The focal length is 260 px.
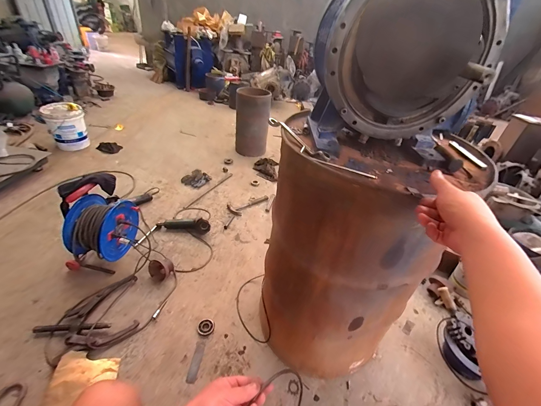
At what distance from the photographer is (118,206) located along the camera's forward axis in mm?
1216

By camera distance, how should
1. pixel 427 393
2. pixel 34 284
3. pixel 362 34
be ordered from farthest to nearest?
1. pixel 34 284
2. pixel 427 393
3. pixel 362 34

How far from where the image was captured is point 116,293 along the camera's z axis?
124.5 cm

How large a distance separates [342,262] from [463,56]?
49.2 centimetres

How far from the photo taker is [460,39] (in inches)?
18.99

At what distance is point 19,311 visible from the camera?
115.2 centimetres

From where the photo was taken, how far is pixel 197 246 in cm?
154.3

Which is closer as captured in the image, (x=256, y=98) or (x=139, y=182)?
(x=139, y=182)

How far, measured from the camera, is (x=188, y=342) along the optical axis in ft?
3.62

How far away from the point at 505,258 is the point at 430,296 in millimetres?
1291

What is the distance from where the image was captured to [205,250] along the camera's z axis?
151.9cm

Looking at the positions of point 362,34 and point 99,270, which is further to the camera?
point 99,270

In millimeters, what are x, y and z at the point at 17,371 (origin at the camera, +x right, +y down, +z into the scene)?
(-956, 634, 975)

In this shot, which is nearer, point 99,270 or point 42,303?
point 42,303

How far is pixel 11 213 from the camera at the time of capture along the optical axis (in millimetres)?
1599

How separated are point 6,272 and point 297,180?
1.60m

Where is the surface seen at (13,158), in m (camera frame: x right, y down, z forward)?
(-1.856, -0.323, 1.865)

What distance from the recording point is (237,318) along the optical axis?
119.9 centimetres

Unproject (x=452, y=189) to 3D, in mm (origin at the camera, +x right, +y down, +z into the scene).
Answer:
(287, -21, 408)

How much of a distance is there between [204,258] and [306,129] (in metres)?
1.02

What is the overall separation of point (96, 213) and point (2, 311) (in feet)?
1.86

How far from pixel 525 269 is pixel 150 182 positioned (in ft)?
6.66

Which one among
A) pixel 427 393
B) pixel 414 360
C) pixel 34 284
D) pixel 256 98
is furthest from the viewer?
pixel 256 98
